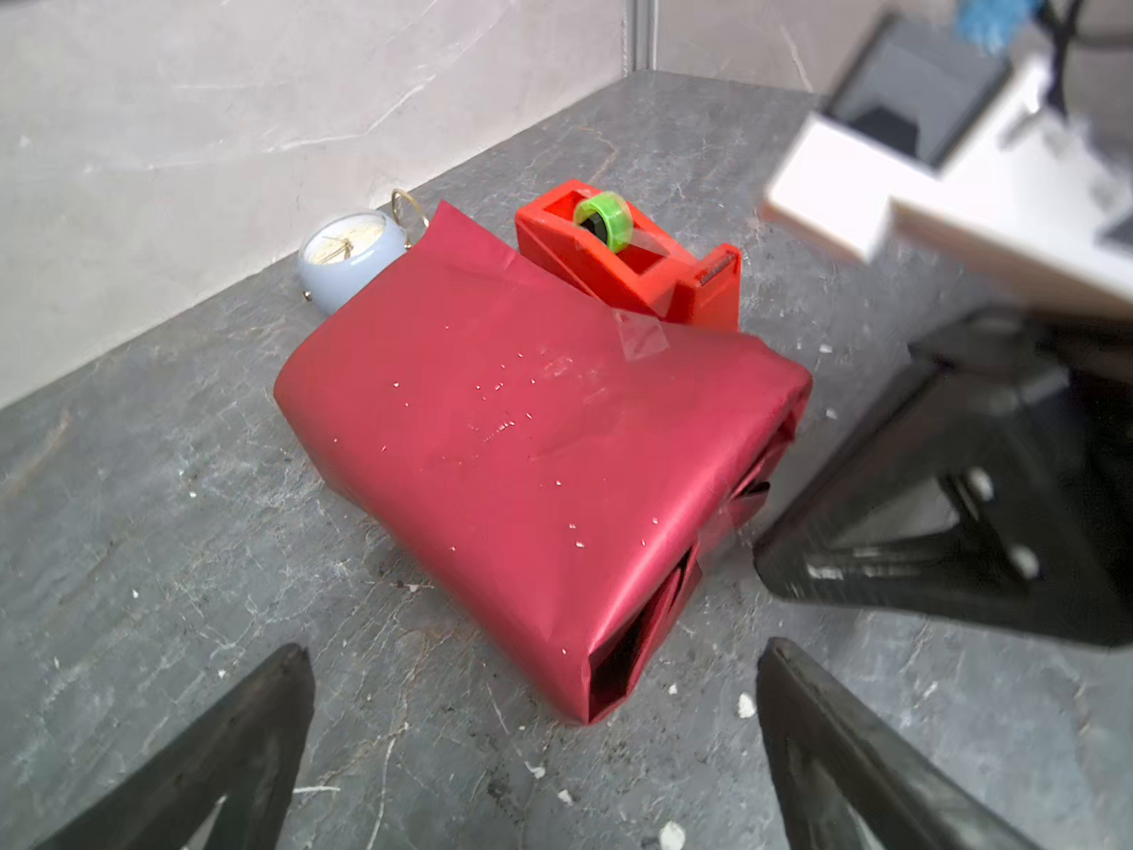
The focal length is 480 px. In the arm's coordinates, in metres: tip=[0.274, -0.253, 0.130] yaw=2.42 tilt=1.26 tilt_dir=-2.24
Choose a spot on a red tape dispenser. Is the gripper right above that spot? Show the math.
Red tape dispenser: pixel (636, 258)
Where the gripper would land: (581, 789)
Offset right in the picture ≈ 0.061 m
Offset up in the picture ≈ 0.246 m
Picture right, in the arm's axes = (cos(yaw), sin(yaw)) = (cos(2.42), sin(2.42)) = (-0.751, 0.661)
Picture up, in the arm's axes = (-sin(yaw), cos(yaw)) = (-0.661, -0.751)
Move = offset right × picture right + offset up × picture up = 0.061 × (-0.751, 0.661) + 0.246 × (-0.661, -0.751) = (-0.208, -0.144) m
New position = tip + move = (0.274, -0.253) + (-0.208, -0.144) = (0.066, -0.397) m
Distance to move = √((-0.208)² + (-0.144)²) = 0.253 m
Lined up (within 0.02 m)? 0.253 ≥ 0.02, so no
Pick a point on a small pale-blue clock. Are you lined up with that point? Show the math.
Small pale-blue clock: pixel (348, 254)
Where the gripper would land: (581, 789)
Offset right in the picture ≈ -0.149 m
Offset up in the picture ≈ 0.312 m
Picture right, in the arm's axes = (cos(yaw), sin(yaw)) = (cos(2.42), sin(2.42)) = (-0.751, 0.661)
Picture up, in the arm's axes = (-sin(yaw), cos(yaw)) = (-0.661, -0.751)
Move = offset right × picture right + offset up × picture up = -0.149 × (-0.751, 0.661) + 0.312 × (-0.661, -0.751) = (-0.094, -0.333) m
New position = tip + move = (0.274, -0.253) + (-0.094, -0.333) = (0.180, -0.586) m
Distance to move = √((-0.094)² + (-0.333)²) = 0.346 m
Lined up (within 0.02 m)? 0.346 ≥ 0.02, so no
